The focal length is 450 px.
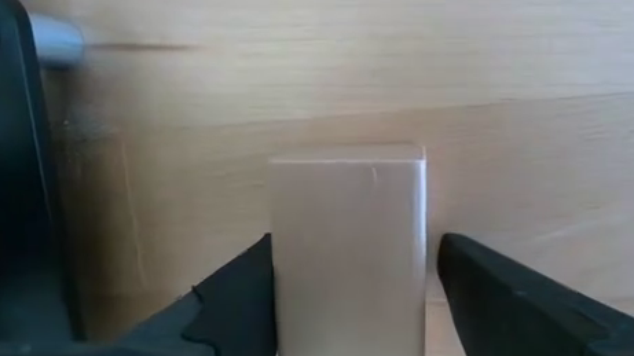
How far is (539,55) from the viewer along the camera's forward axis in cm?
9.6

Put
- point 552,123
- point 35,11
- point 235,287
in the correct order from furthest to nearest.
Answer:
1. point 35,11
2. point 552,123
3. point 235,287

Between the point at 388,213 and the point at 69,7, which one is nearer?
the point at 388,213

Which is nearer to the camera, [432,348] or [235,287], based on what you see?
[235,287]

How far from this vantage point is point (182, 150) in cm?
11.8

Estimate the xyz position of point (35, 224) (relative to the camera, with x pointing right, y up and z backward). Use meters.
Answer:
(-0.060, -0.010, -0.094)

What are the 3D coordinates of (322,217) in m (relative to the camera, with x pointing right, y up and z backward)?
(0.001, -0.007, -0.080)

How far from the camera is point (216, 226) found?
12.0 cm

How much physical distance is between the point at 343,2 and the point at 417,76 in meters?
0.024

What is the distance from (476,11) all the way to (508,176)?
38 mm

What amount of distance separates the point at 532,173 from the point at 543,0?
37 mm

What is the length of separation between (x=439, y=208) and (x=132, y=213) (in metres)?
0.083

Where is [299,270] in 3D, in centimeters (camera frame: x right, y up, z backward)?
(-0.3, -1.7, -8.2)

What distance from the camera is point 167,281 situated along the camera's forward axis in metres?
0.127

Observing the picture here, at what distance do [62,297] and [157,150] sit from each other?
0.042 meters

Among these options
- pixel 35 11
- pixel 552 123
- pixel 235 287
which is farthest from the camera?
pixel 35 11

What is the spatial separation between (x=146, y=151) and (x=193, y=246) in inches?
1.13

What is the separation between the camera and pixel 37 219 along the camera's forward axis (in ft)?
0.309

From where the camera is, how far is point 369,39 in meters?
0.103

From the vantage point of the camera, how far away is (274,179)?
0.081 m

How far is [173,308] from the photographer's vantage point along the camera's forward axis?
68mm

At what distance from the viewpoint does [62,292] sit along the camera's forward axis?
9.7cm

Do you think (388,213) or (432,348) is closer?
(388,213)
